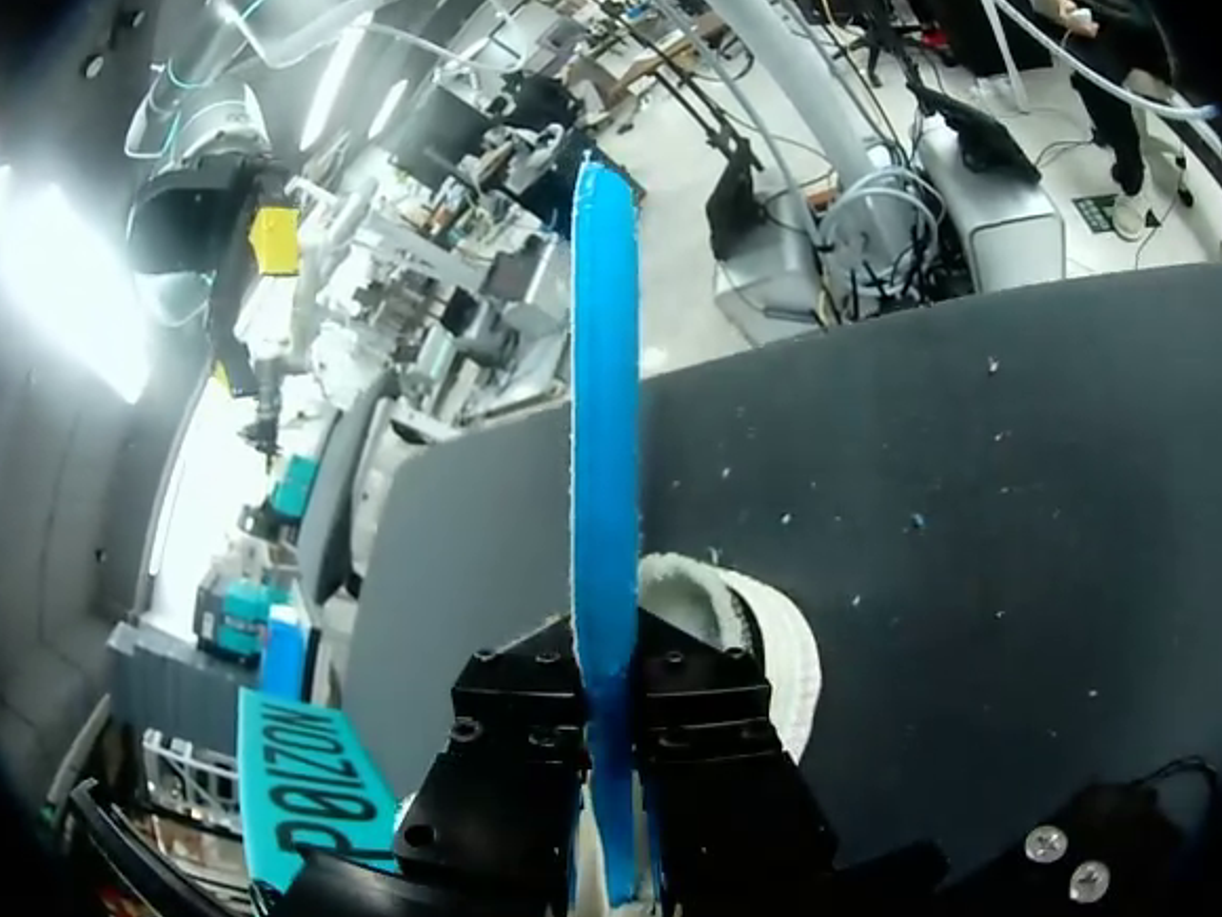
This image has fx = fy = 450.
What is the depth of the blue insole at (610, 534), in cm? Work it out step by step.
Physical size ~ 1.2 cm
Edge pixels: (572, 534), (637, 534)
Size in pixels = 637 - 572 = 65 px
Depth = focal length * physical size / size in pixels = 450 * 1.2 / 65 = 8.3 cm
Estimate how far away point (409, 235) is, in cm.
167.3
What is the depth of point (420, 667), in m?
0.338
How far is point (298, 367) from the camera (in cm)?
112.1
